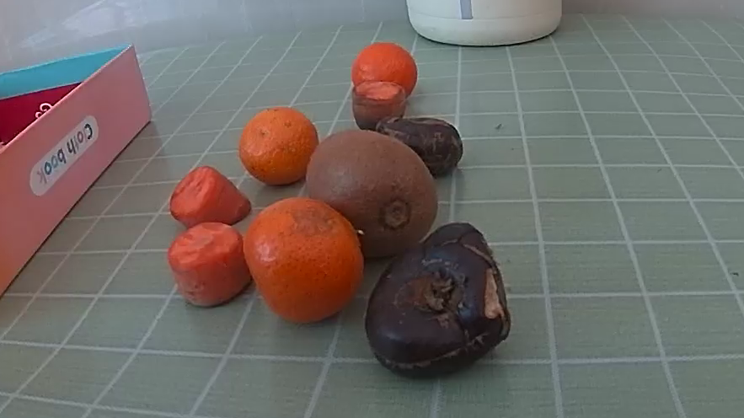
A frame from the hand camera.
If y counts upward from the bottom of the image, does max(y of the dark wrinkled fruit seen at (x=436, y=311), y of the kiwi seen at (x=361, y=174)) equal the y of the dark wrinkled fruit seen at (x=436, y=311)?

No.

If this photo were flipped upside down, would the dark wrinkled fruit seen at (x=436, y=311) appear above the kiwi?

Yes.

